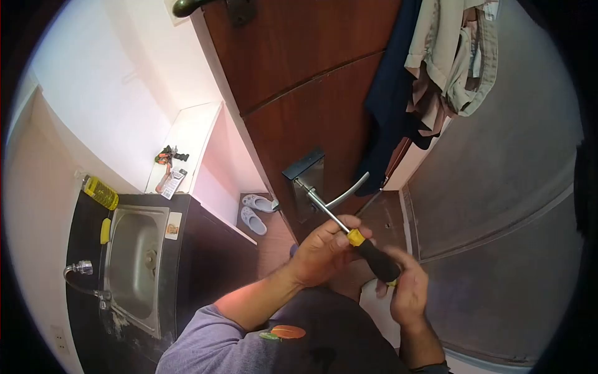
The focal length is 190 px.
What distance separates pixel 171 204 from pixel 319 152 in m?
0.488

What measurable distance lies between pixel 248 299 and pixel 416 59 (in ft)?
1.590

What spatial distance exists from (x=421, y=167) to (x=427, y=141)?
1.766ft

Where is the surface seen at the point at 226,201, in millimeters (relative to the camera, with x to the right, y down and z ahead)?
(-457, 74, 1187)

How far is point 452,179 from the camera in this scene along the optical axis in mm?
752

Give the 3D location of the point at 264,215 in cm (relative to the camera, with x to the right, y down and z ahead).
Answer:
(-24.0, 19.4, 140.3)

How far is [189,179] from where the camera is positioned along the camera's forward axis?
0.541 meters

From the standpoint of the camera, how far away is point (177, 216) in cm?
48.9

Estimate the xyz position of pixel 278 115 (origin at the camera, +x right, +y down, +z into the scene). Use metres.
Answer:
(-0.021, -0.080, 0.196)

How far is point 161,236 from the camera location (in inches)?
18.35

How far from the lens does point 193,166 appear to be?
1.850 feet

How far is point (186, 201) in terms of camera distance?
1.689 ft

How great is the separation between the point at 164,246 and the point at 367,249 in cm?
54.2

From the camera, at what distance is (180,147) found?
615mm

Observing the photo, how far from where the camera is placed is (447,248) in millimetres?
770

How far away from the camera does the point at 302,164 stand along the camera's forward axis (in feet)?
0.949
